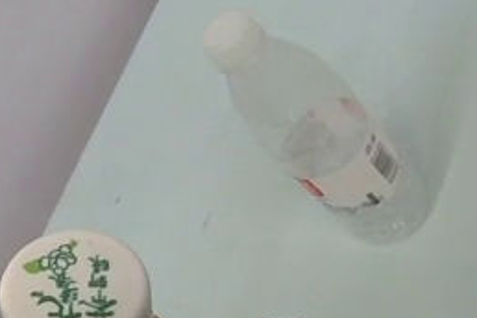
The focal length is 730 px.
**Question:** If a sonar at the camera pinged, whose echo would come back last, the bottle near <304, 113> or the white cap near <74, 293>?
**Answer:** The bottle.

**Question:** Suppose someone exchanges the positions of the white cap near <74, 293> and the bottle near <304, 113>; where would the bottle near <304, 113> sit relative to the white cap near <74, 293> in the photo, left or right?
**Answer:** Left.

**Question:** If a lid made to fit the bottle near <304, 113> were put over the white cap near <74, 293>, would it be too small?
**Answer:** No.

**Question:** Someone meant to say 'the right one' of the white cap near <74, 293> and the bottle near <304, 113>, as the camera sees them, but said 'the left one' by mistake. Which did they intend, the bottle near <304, 113> or the white cap near <74, 293>?
**Answer:** The bottle.

**Question:** Would someone be mistaken to describe the white cap near <74, 293> as bigger than the bottle near <304, 113>?
**Answer:** Yes.

**Question:** Which is nearer to bumping into the top border of the picture: the bottle near <304, 113> or the white cap near <74, 293>?
**Answer:** The bottle.

